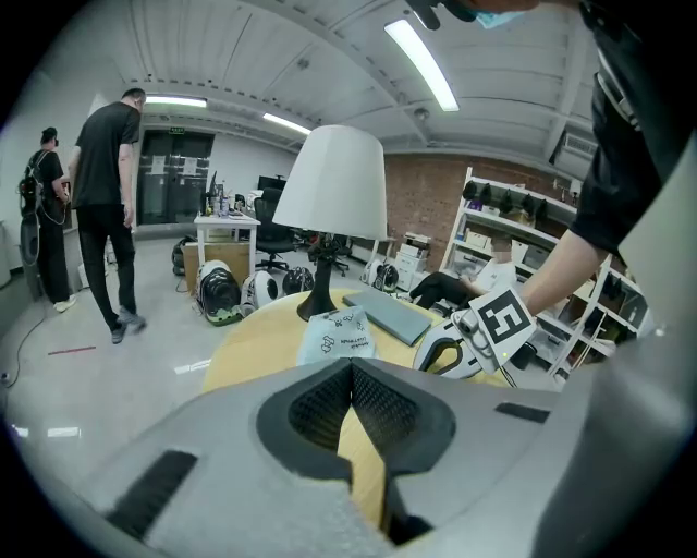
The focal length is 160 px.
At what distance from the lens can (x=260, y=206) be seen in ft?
6.678

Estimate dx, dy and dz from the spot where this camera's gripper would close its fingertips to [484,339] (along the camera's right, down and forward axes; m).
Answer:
(0.176, 0.030, 0.067)

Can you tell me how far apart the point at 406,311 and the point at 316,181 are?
39.1cm

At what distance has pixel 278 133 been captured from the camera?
3147 millimetres

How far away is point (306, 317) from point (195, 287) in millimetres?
1618

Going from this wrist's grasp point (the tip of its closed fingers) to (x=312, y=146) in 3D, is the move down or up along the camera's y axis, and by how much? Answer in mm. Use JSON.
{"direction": "up", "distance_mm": 252}

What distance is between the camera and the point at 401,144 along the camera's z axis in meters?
2.816

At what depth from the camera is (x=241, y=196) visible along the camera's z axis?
3472mm

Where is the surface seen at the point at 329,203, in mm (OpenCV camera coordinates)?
(-24, -98, 204)

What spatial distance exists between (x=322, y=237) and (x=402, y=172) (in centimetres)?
356.0

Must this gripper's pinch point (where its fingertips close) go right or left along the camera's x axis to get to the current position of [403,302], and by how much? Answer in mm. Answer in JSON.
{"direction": "right", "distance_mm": 175}

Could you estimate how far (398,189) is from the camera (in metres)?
3.078

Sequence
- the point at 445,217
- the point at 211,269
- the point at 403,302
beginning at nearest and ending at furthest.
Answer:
1. the point at 403,302
2. the point at 211,269
3. the point at 445,217

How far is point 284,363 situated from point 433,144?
3.768 meters

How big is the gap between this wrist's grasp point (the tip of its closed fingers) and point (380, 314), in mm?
305

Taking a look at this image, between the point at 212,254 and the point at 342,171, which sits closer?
the point at 342,171

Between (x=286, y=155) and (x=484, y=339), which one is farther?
(x=286, y=155)

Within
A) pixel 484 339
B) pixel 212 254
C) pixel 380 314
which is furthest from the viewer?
pixel 212 254

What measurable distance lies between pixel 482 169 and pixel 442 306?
7.807 ft

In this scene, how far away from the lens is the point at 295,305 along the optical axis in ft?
1.275

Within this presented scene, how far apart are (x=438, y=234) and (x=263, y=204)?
2.894 metres

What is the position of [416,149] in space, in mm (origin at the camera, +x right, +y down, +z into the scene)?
(1316, -2464, 2553)

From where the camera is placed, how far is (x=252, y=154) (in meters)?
3.413

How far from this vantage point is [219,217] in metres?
1.370

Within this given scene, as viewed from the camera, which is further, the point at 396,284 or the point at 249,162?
the point at 249,162

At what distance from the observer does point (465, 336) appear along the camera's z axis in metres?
0.203

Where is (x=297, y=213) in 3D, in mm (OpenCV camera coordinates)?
(-68, -88, 210)
